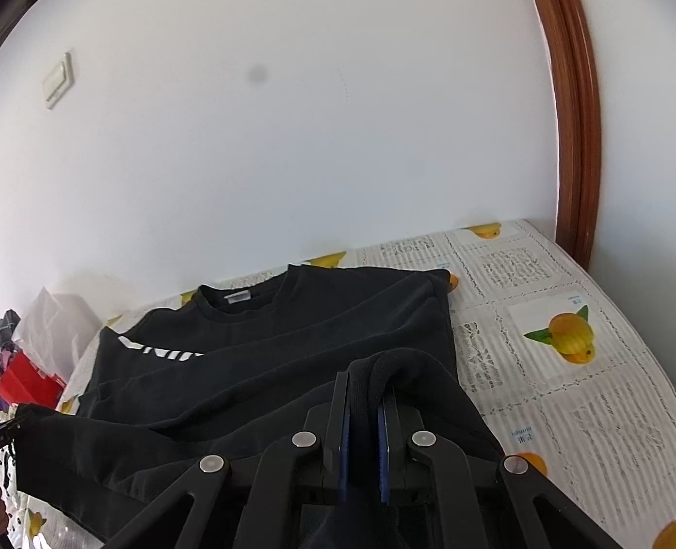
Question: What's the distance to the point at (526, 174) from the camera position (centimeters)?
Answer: 40.5cm

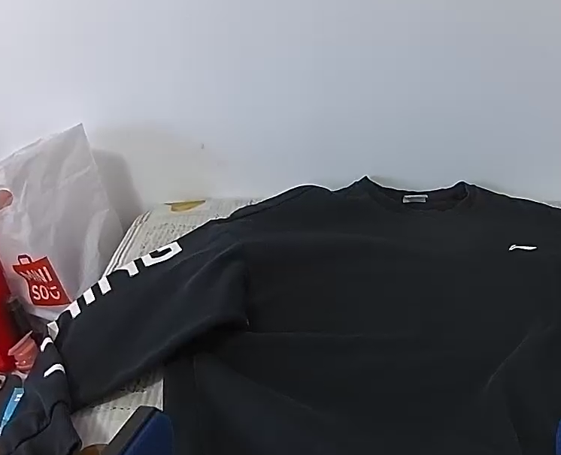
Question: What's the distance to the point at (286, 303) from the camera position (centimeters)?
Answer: 49.1cm

